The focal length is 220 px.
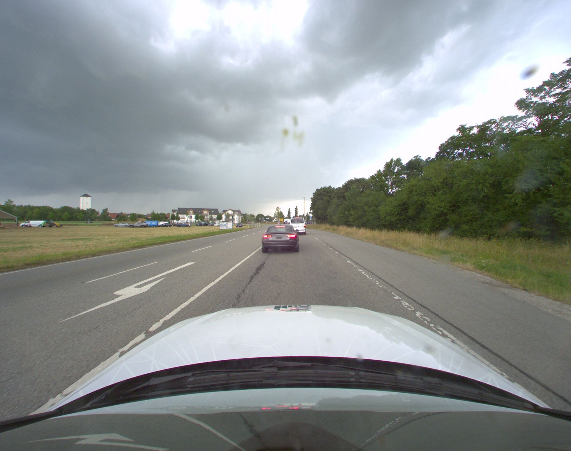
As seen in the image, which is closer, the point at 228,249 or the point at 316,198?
the point at 228,249

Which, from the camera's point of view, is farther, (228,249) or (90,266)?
(228,249)

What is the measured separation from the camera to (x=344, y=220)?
38.5 m

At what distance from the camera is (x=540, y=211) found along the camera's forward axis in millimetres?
11752

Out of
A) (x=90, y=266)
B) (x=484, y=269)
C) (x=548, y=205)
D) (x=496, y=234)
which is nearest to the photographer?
(x=484, y=269)

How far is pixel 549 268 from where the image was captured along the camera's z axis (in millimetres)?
7142

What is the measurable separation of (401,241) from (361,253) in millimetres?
5140

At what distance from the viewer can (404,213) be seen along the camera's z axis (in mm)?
25750

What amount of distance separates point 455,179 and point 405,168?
29607mm

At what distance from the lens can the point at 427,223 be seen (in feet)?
62.3

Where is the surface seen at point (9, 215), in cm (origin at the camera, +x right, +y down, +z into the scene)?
(-7332, -262, 6095)

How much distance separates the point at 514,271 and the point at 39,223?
101 m

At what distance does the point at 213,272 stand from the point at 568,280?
372 inches

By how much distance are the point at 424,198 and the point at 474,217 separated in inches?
140

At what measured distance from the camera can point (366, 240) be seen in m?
18.9

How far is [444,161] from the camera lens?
19.2 metres

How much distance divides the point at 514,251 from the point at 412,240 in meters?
4.61

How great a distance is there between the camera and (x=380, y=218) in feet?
91.9

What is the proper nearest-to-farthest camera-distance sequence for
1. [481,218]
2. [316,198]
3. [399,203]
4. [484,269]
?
[484,269] → [481,218] → [399,203] → [316,198]

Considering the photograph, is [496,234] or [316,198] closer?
[496,234]

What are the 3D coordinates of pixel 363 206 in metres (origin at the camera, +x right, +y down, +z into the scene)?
(11.74, -2.87, 33.49)

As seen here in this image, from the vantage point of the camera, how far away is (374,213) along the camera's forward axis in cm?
2773

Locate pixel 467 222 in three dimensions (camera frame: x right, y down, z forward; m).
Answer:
(13.40, -0.20, 16.33)
